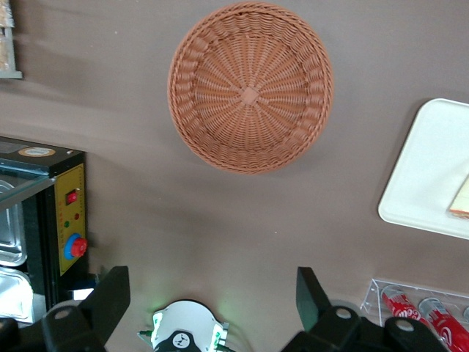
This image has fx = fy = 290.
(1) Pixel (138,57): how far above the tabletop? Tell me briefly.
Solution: It's 0.0in up.
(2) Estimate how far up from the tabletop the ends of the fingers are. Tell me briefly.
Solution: I'd estimate 17.4in.
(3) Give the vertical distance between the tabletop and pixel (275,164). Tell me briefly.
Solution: It's 2.0in up.
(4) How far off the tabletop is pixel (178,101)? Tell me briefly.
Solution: Its height is 1.5in.
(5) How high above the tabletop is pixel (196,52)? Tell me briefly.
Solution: It's 0.8in up.
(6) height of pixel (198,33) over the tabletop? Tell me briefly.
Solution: It's 1.6in up.
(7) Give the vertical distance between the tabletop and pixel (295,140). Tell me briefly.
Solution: It's 1.0in up.
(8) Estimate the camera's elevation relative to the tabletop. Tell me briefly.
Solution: The camera is at 22.7in.
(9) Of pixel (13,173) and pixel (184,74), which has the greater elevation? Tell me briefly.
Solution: Pixel (13,173) is higher.
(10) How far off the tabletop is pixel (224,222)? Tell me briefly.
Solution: Its height is 0.0in.
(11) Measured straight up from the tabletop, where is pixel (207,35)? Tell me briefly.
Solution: Its height is 1.1in.
